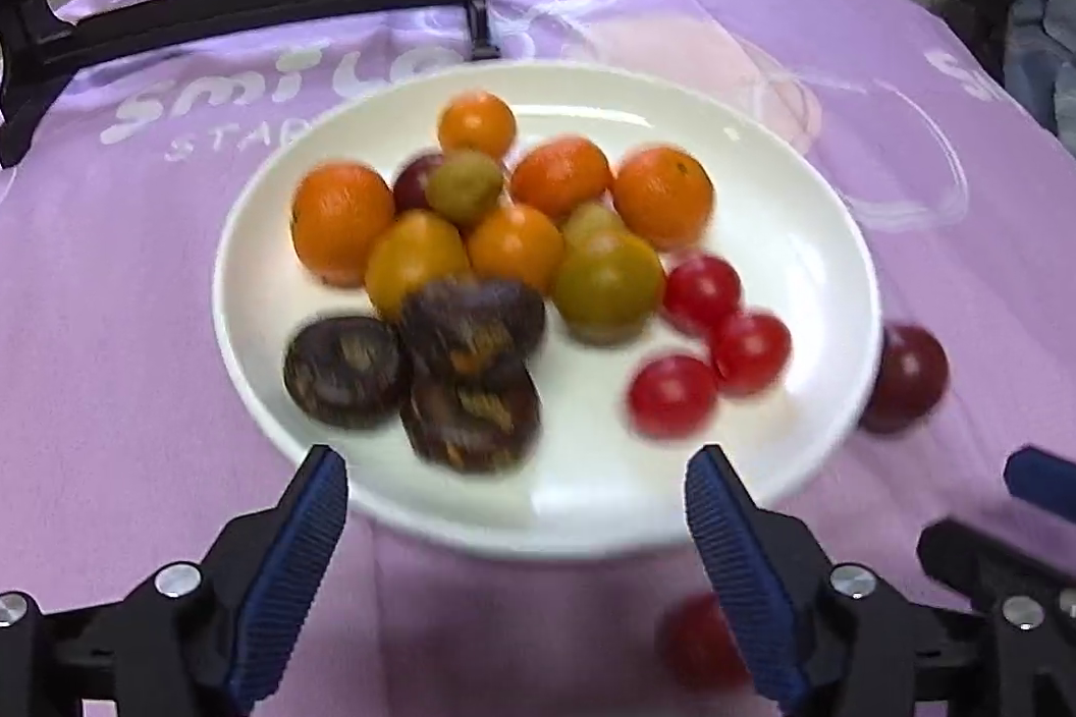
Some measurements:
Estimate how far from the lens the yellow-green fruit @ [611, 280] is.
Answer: 20.9 cm
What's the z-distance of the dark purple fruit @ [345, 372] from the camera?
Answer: 18.8 cm
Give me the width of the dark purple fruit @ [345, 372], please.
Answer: 4.0 cm
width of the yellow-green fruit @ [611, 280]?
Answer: 3.6 cm
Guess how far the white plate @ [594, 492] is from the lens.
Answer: 18.9 cm
